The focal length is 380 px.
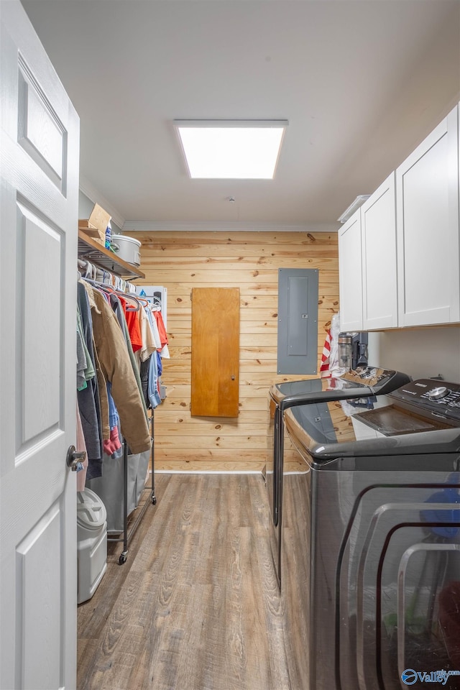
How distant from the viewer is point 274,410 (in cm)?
207

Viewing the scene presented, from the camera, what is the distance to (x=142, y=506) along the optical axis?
2809mm

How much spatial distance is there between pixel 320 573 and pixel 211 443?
2648 mm

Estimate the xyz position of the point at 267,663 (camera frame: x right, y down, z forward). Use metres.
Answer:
(0.15, 1.28, 1.52)

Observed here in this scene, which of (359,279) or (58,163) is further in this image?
(359,279)

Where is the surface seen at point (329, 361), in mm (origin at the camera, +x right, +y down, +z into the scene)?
(834, 135, 3166)

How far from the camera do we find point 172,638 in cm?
163

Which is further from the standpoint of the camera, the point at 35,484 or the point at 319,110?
the point at 319,110

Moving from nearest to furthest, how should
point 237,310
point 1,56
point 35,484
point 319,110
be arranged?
point 1,56, point 35,484, point 319,110, point 237,310

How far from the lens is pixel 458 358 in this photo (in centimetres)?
160

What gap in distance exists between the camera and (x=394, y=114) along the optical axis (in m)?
1.89

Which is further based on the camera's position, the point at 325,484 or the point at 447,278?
the point at 447,278

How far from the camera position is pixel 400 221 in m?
1.57

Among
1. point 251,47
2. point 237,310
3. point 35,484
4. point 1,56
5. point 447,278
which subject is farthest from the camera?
point 237,310

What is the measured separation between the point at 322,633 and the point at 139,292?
2.73 meters

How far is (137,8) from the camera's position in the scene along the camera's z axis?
129cm

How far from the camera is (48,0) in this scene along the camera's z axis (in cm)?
128

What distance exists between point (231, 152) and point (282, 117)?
1.33ft

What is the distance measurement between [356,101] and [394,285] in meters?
0.91

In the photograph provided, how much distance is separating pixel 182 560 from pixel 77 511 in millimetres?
682

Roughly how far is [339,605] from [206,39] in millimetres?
1930

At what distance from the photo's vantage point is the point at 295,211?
329 cm

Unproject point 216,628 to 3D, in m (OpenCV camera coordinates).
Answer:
(-0.06, 1.27, 1.69)
